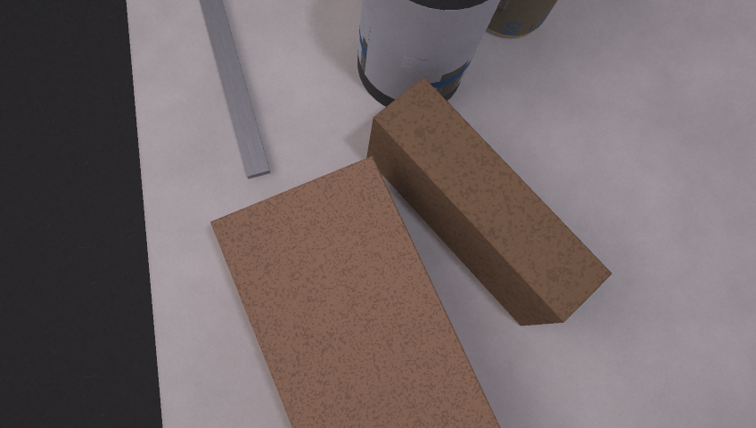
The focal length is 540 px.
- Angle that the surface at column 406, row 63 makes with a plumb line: 0 degrees
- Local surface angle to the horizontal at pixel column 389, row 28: 90 degrees
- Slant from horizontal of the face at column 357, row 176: 0 degrees
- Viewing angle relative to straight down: 14 degrees
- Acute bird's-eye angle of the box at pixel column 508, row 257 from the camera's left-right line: 48 degrees
